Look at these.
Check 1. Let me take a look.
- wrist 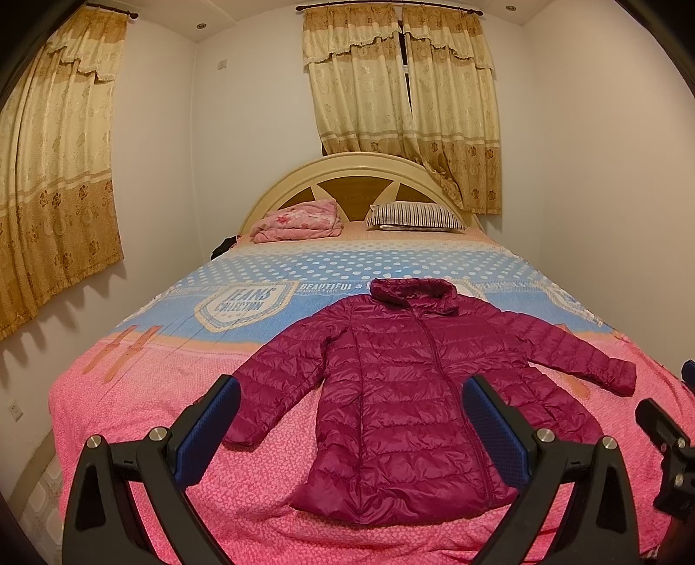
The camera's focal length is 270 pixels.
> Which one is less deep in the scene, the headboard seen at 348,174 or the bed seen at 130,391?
the bed
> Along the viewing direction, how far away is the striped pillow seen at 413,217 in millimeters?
1627 mm
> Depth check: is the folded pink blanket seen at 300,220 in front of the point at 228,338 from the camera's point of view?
no
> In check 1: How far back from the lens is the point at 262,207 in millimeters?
1967 mm
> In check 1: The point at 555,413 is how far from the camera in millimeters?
309 mm
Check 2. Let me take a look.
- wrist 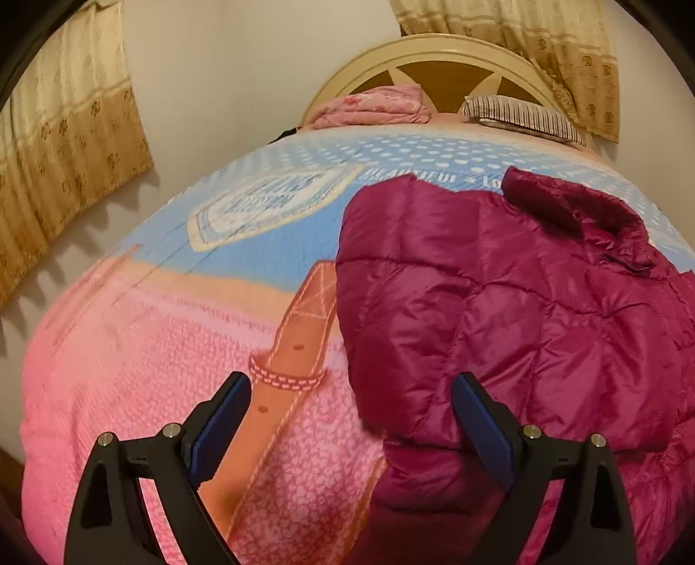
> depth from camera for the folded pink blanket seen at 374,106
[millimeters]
978 mm
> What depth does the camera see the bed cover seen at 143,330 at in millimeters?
225 mm
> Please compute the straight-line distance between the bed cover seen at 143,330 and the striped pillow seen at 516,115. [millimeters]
1480 mm
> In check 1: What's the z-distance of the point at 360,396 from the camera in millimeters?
410 mm
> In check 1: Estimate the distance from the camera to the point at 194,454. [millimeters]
66 mm
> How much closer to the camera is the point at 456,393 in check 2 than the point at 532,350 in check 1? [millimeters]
377 mm
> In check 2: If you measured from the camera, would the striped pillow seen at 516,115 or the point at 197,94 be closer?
the striped pillow seen at 516,115
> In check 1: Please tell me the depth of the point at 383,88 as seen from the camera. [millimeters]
1522 mm
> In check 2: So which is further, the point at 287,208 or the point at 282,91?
the point at 282,91
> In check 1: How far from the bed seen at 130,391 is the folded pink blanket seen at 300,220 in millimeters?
1376 mm
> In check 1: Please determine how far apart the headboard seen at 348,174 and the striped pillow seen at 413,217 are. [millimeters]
610 mm
